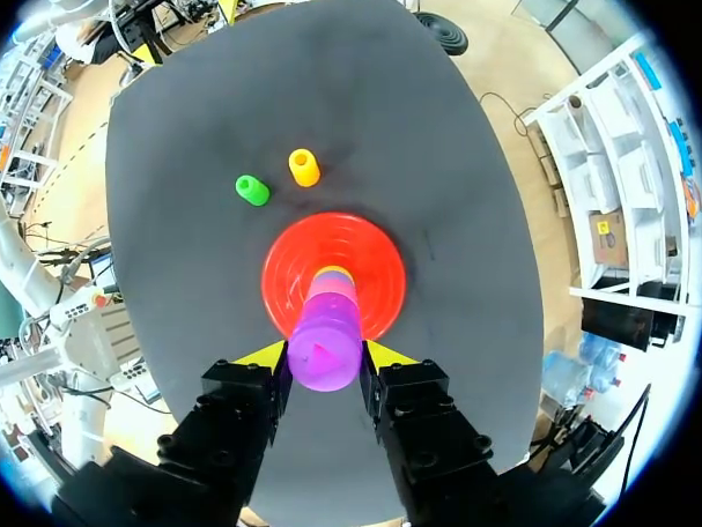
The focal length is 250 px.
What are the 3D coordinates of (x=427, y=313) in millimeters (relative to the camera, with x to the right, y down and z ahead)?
(98, 64, 299)

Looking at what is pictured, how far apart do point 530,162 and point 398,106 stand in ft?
4.073

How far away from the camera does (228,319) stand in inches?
11.47

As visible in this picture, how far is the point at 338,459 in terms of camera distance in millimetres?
301

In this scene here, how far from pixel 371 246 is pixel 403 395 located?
0.208 m

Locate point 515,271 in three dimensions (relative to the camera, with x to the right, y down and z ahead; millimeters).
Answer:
(241, 13, 300)

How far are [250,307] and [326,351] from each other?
232 millimetres

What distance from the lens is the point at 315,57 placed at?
0.280m

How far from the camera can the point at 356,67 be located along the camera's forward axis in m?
0.283

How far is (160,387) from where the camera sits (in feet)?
0.951

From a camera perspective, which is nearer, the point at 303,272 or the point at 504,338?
the point at 303,272

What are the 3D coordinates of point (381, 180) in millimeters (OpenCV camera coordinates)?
(38, -102, 291)

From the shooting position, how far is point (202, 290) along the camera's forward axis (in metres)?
0.289

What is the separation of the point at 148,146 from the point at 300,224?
0.327m

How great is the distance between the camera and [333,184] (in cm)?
28.9

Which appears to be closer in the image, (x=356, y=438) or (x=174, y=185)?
(x=174, y=185)

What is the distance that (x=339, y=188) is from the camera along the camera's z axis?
0.290 m

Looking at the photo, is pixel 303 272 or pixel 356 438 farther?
pixel 356 438

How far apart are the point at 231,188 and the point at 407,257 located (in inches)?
9.59

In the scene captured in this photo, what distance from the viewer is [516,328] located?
304 mm

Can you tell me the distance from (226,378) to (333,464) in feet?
1.206
